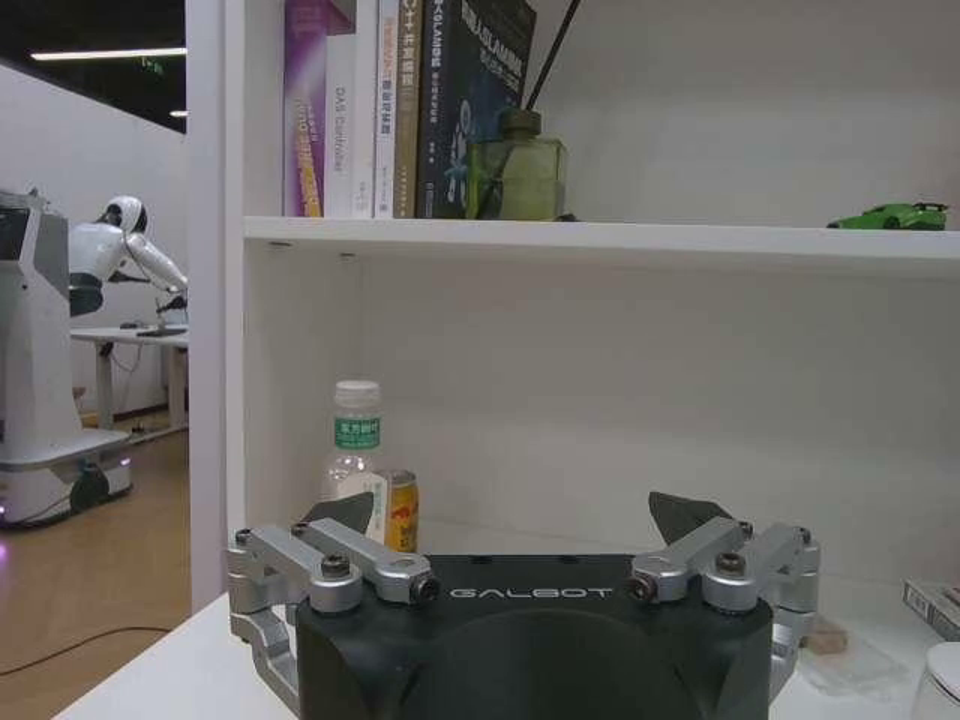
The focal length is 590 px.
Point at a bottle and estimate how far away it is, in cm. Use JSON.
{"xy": [518, 171], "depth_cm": 55.7}
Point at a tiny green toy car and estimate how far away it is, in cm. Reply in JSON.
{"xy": [902, 216], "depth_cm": 41.3}
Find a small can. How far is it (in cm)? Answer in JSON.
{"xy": [405, 495], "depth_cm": 61.1}
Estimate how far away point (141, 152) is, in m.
4.326
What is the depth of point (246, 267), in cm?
51.7
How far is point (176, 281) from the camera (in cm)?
289.7
